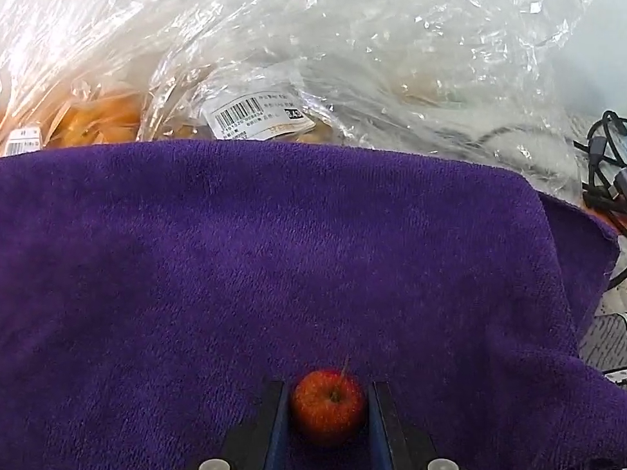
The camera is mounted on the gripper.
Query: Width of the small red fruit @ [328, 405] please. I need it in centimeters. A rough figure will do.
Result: 2 cm
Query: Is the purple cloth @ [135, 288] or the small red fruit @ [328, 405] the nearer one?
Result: the small red fruit
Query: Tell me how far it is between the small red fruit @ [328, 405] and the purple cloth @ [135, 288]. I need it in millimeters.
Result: 101 mm
